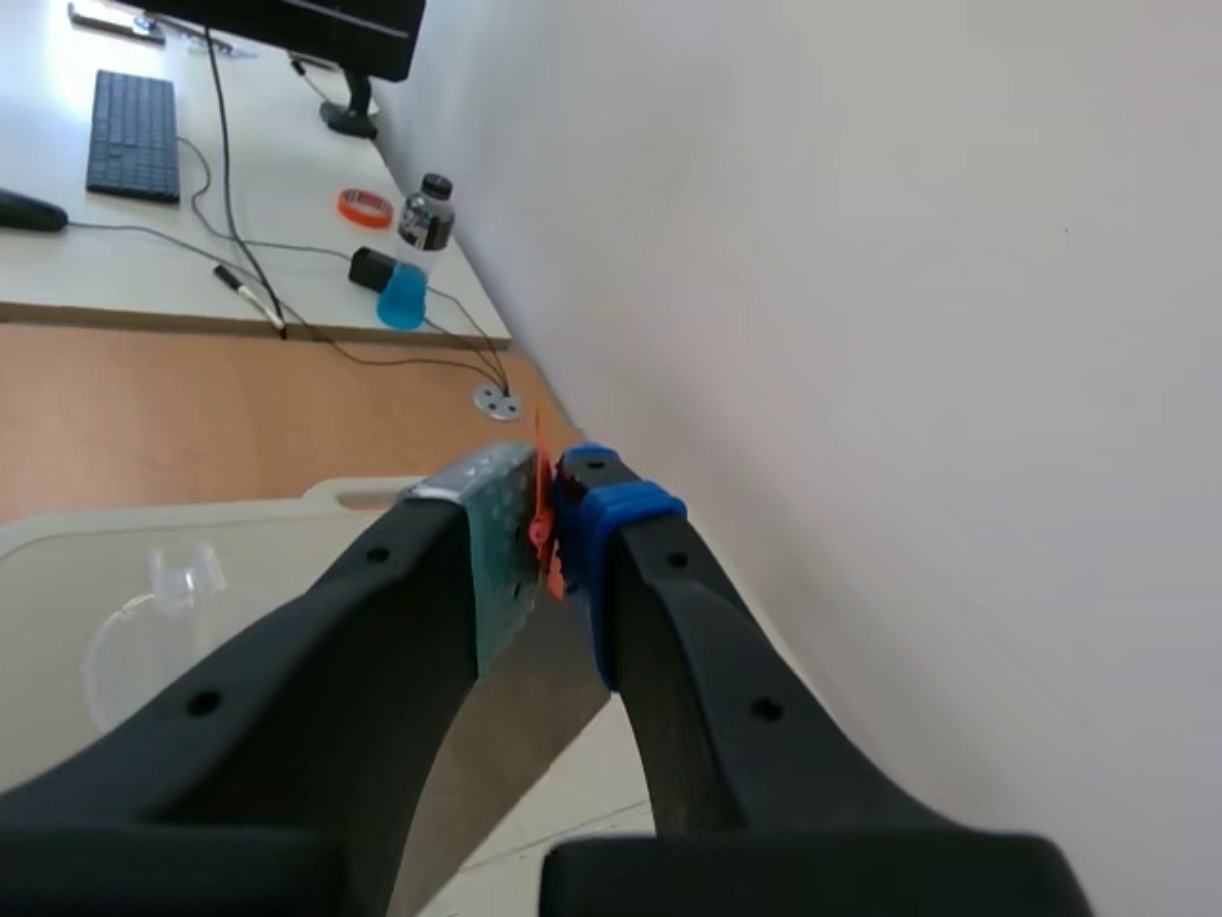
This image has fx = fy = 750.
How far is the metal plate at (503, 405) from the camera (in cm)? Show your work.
Physical size ≈ 7.2 cm
Edges: (473, 393), (520, 414)
Size in the image = √((520 - 473)² + (414 - 393)²) = 51 px
Distance from the camera = focal length · physical size / size in the image = 750 · 7.2 / 51 = 105.9 cm
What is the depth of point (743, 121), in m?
0.808
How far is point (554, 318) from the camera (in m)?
1.124
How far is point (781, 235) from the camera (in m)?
0.776
